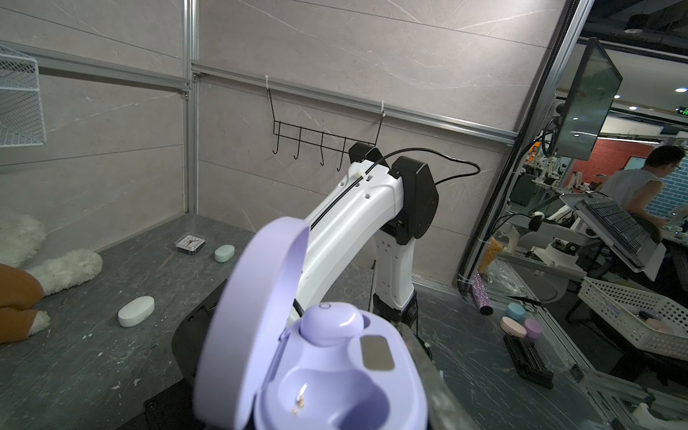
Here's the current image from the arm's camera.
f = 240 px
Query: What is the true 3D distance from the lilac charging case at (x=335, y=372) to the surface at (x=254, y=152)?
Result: 0.860 m
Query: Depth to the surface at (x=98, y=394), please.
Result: 0.363 m
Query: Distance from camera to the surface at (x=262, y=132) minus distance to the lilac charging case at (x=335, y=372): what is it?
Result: 0.749 m
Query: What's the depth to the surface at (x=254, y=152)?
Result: 0.839 m
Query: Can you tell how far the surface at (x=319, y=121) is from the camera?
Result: 0.762 m
